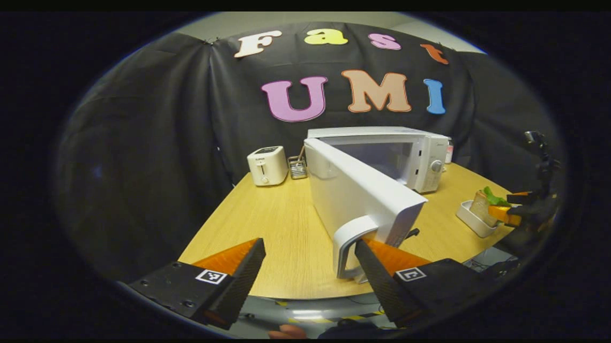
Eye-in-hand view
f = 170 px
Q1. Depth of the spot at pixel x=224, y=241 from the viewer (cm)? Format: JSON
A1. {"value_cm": 35.0}

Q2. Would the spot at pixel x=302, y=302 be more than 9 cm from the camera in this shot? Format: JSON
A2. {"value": true}

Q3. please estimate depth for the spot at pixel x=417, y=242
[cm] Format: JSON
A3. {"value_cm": 27.6}

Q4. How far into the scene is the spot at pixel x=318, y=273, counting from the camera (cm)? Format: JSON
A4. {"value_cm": 25.1}

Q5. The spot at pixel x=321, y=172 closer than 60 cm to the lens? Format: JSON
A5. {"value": true}

